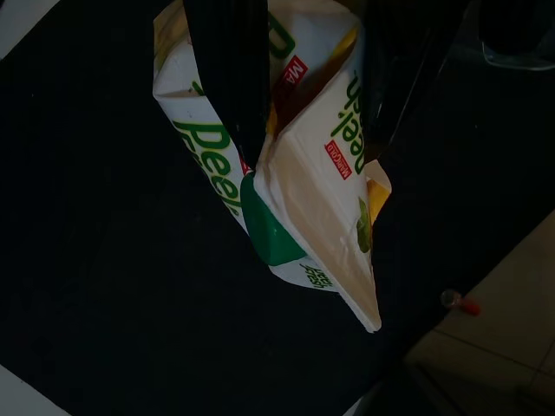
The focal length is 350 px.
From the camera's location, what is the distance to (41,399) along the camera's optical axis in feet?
2.25

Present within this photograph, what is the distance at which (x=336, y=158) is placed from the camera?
0.09 metres

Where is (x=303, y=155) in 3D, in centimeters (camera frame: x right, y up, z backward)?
(0.6, 1.4, -8.0)

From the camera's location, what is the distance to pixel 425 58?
69 mm

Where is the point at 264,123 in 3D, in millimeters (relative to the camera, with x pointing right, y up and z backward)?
(-3, 22, -82)

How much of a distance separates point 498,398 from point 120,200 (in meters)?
0.92

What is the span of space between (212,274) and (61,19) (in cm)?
51.7

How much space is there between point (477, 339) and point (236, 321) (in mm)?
576

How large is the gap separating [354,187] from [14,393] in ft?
2.86

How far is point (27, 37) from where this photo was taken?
1.880ft

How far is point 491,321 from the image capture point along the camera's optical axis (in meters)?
0.81

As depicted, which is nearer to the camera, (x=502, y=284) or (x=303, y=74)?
(x=303, y=74)

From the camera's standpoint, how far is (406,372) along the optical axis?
28.53 inches

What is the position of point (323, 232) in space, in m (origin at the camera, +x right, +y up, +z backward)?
(0.011, -0.005, -0.086)

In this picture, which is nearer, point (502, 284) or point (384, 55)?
point (384, 55)

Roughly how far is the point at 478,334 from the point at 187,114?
0.92 metres

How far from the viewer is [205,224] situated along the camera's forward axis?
659mm

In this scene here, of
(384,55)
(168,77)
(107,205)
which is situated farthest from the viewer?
(107,205)

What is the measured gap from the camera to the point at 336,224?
0.09 metres

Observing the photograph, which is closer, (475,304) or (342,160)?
(342,160)

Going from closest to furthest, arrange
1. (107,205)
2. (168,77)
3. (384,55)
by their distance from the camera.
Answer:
(384,55), (168,77), (107,205)

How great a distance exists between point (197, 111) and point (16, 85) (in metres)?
0.67

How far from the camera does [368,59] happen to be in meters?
0.08
